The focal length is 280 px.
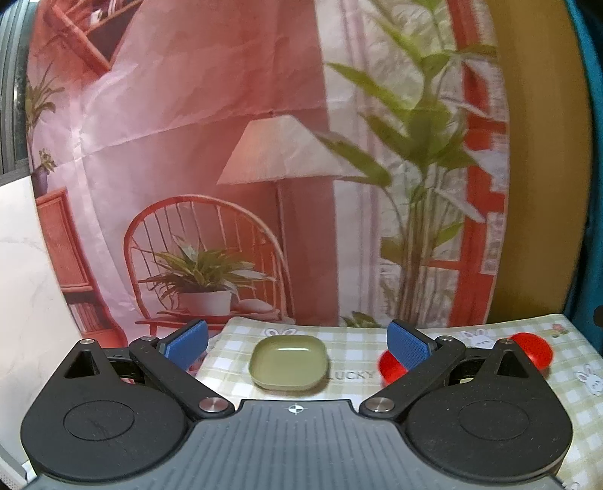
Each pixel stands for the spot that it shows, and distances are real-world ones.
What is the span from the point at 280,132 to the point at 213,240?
0.266 meters

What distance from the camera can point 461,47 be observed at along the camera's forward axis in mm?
366

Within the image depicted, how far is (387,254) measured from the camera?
573 mm

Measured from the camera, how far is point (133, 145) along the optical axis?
48.4cm

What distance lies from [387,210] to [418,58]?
309 millimetres

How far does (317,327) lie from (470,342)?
35.8cm

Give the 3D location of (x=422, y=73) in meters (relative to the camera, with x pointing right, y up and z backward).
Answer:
(0.227, 0.328, -0.405)

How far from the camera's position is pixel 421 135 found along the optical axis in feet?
1.498

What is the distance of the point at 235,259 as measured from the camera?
61.2cm

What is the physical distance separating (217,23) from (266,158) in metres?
0.296

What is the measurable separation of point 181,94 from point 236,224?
0.949 feet

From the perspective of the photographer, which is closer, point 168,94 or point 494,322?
point 168,94

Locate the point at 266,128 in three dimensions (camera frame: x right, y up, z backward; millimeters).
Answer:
(-58, 223, -473)

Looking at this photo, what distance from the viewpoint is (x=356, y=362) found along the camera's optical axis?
20.48 inches

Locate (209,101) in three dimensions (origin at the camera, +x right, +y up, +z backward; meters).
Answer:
(-0.165, 0.279, -0.450)

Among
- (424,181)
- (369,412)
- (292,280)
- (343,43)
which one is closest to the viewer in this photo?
(369,412)

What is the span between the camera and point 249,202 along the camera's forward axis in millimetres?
542

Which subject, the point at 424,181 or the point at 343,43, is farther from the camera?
the point at 424,181

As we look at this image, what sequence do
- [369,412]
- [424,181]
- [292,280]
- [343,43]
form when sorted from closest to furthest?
[369,412]
[343,43]
[424,181]
[292,280]

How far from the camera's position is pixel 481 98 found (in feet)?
1.319

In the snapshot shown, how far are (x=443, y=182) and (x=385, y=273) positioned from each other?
230 millimetres

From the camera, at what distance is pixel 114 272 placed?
0.623 m

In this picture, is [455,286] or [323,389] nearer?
[323,389]
